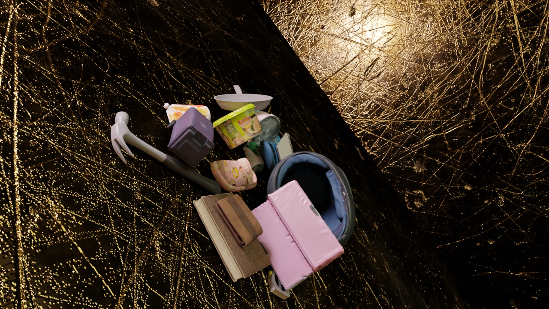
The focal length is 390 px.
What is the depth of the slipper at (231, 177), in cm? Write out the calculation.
Edge pixels: (213, 174), (255, 175)
Physical span across the line of sight ≈ 12.1 cm
Apparent span = √((255 - 213)² + (175 - 174)²) = 42 px
Distance = focal length × physical span / apparent span = 390 × 12.1 / 42 = 112.4 cm
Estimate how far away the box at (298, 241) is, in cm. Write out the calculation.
Edge pixels: (268, 195), (318, 270)
Physical span across the line of sight ≈ 23.0 cm
Apparent span = √((318 - 268)² + (270 - 195)²) = 90 px
Distance = focal length × physical span / apparent span = 390 × 23.0 / 90 = 99.7 cm
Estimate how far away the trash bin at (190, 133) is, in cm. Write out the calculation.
Edge pixels: (208, 119), (176, 155)
Physical span across the line of sight ≈ 11.9 cm
Apparent span = √((208 - 176)² + (155 - 119)²) = 48 px
Distance = focal length × physical span / apparent span = 390 × 11.9 / 48 = 96.7 cm
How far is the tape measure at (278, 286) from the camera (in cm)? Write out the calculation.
Edge pixels: (268, 271), (289, 296)
Physical span across the line of sight ≈ 8.0 cm
Apparent span = √((289 - 268)² + (296 - 271)²) = 33 px
Distance = focal length × physical span / apparent span = 390 × 8.0 / 33 = 94.5 cm
